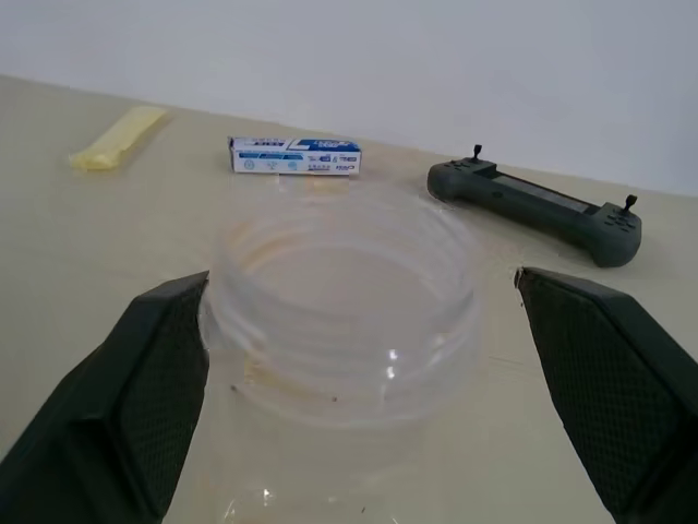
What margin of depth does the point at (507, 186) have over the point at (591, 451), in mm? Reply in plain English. The extra depth of the point at (507, 186) over the point at (591, 451) is 417 mm.
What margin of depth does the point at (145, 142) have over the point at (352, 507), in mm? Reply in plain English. The extra depth of the point at (145, 142) over the point at (352, 507) is 386 mm.
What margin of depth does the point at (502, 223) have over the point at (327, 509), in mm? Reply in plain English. The extra depth of the point at (502, 223) over the point at (327, 509) is 302 mm.
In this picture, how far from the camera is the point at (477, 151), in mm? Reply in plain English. The camera sees the point at (477, 151) at a depth of 541 mm.
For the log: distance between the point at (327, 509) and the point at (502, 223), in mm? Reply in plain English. The distance from the point at (327, 509) to the point at (502, 223) is 385 mm.
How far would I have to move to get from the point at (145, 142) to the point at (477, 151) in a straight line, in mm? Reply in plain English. Going straight from the point at (145, 142) to the point at (477, 151) covers 434 mm.
